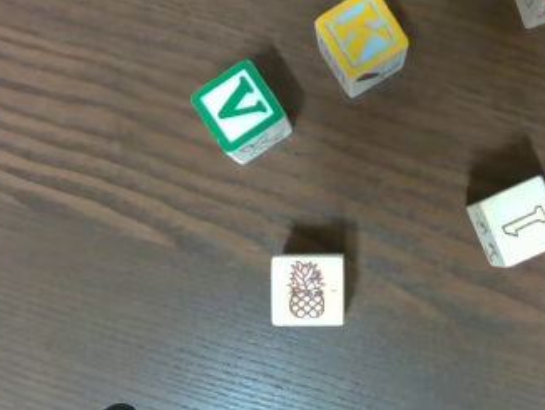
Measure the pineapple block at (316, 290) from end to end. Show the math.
Real size ≈ 3.0 cm
Edge pixels: (271, 290), (343, 290)
Apparent size = 343 - 271 = 72 px
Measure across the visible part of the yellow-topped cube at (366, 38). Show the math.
Real size ≈ 3.3 cm
Edge pixels: (328, 61), (396, 21)
Apparent size = √((396 - 328)² + (61 - 21)²) = 79 px
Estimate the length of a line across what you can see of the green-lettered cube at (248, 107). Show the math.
Real size ≈ 3.0 cm
Edge pixels: (213, 132), (271, 93)
Apparent size = √((271 - 213)² + (132 - 93)²) = 70 px
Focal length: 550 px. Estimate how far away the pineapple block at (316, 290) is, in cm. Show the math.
Depth = focal length · real size / apparent size = 550 · 3.0 / 72 = 22.9 cm
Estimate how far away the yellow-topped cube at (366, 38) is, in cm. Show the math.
Depth = focal length · real size / apparent size = 550 · 3.3 / 79 = 23.0 cm
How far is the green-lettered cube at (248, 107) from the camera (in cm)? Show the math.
Depth = focal length · real size / apparent size = 550 · 3.0 / 70 = 23.6 cm
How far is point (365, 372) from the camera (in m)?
0.259
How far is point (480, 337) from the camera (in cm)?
25.9
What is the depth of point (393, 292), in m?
0.259
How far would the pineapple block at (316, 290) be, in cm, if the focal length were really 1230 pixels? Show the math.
Depth = focal length · real size / apparent size = 1230 · 3.0 / 72 = 51.2 cm
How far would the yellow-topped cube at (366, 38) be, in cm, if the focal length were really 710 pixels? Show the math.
Depth = focal length · real size / apparent size = 710 · 3.3 / 79 = 29.7 cm
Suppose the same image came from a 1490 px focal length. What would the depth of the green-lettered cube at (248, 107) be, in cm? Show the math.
Depth = focal length · real size / apparent size = 1490 · 3.0 / 70 = 63.9 cm
